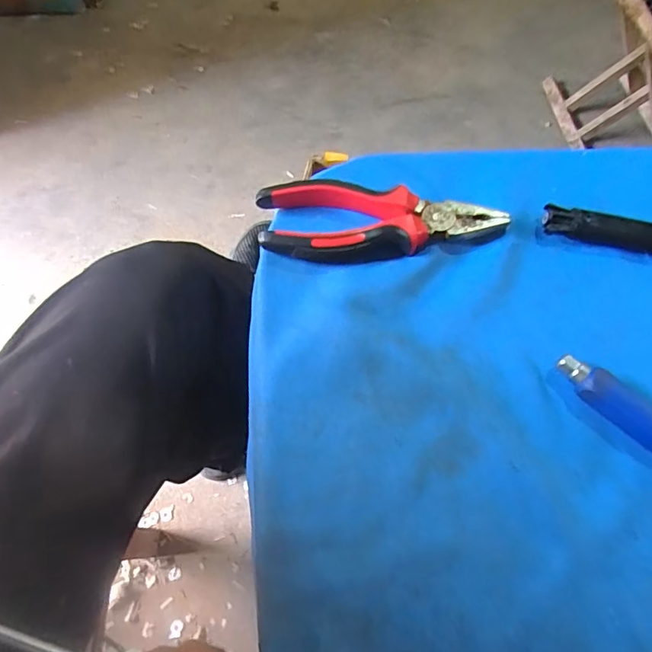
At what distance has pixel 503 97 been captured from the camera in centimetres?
126.3

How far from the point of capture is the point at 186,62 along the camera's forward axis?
1256 mm

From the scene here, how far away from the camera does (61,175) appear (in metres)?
1.103

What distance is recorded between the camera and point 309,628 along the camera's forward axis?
22.9 cm

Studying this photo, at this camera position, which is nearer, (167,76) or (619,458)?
(619,458)

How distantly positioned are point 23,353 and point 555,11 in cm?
153.1

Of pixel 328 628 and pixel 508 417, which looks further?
pixel 508 417

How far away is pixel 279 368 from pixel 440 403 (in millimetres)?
95

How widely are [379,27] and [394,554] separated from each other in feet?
4.796

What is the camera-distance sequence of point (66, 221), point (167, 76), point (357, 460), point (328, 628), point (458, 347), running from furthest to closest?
point (167, 76)
point (66, 221)
point (458, 347)
point (357, 460)
point (328, 628)

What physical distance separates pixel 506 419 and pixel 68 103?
4.507ft

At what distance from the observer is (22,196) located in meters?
1.097

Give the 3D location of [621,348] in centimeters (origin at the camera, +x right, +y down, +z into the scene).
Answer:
(18.5, 1.4, 30.4)

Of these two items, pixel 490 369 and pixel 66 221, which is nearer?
pixel 490 369

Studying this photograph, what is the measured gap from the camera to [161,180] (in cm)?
112.4

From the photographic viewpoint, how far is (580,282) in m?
0.318

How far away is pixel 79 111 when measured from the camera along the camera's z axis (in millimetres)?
1208

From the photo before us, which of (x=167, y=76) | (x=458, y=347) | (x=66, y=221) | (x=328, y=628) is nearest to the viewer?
(x=328, y=628)

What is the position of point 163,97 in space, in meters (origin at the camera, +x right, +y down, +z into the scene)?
(-0.411, -0.578, 1.225)

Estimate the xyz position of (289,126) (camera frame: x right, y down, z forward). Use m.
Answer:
(-0.094, -0.510, 1.237)

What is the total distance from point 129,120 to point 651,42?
1143 millimetres

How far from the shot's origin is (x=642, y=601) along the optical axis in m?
0.239

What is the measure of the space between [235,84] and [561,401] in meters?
1.225
